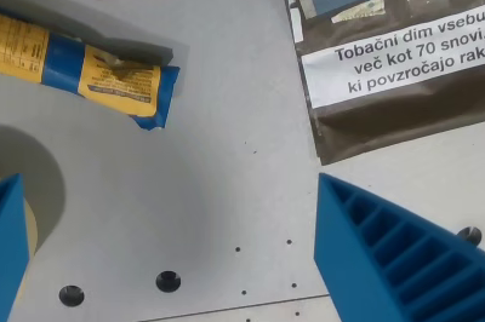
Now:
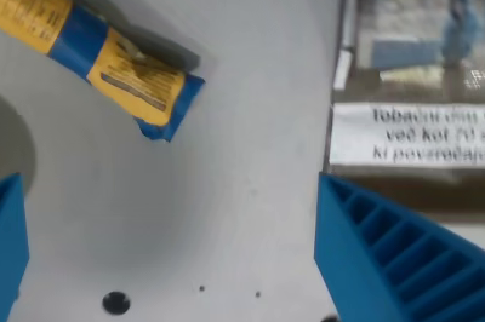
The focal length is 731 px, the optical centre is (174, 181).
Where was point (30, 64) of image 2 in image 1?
[33, 96]
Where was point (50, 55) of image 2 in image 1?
[42, 82]
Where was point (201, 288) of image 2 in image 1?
[237, 249]
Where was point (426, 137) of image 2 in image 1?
[391, 61]
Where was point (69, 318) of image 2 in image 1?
[132, 305]
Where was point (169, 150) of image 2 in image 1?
[166, 135]
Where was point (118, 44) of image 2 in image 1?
[96, 57]
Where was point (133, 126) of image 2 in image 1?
[131, 123]
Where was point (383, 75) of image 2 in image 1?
[334, 19]
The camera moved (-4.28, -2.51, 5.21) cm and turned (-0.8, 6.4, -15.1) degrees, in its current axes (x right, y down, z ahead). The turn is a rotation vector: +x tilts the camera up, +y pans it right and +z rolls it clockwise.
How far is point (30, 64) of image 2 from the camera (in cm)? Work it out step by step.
Match in image 1: (33, 96)
Lens distortion: small
Corrected for the turn = (33, 96) rotated by (0.8, -6.4, 15.1) degrees = (-24, 38)
Shift in x = -24 - 30 = -54 px
Pixels from centre = -24 - 174 = -198 px
Depth = (focal length * move right - pixels from centre * move ahead) / shift = (731 * (-4.28) - (-198) * 5.21) / (-54) = (-3128.68 - (-1031.58)) / (-54) = -2097.1 / (-54) = 38.8 cm
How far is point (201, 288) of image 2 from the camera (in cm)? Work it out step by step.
Match in image 1: (237, 249)
Lens distortion: small
Corrected for the turn = (237, 249) rotated by (0.8, -6.4, 15.1) degrees = (138, 242)
Shift in x = 138 - 201 = -63 px
Pixels from centre = 138 - 174 = -36 px
Depth = (focal length * move right - pixels from centre * move ahead) / shift = (731 * (-4.28) - (-36) * 5.21) / (-63) = (-3128.68 - (-187.56)) / (-63) = -2941.12 / (-63) = 46.7 cm
